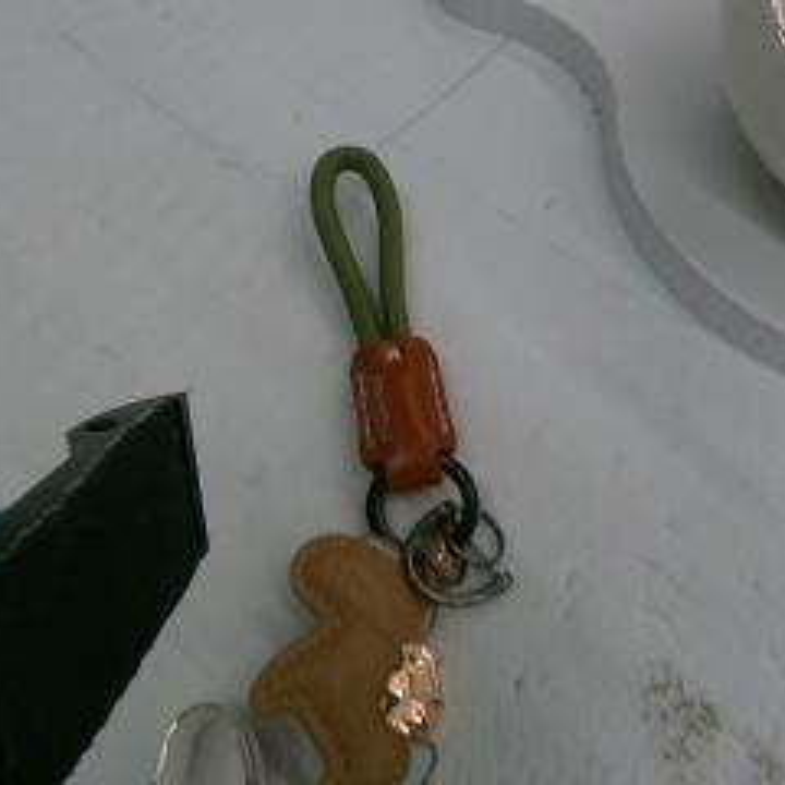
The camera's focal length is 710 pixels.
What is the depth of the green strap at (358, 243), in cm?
21.1
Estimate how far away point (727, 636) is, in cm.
16.4
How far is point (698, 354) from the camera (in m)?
0.197
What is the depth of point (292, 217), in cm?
21.3
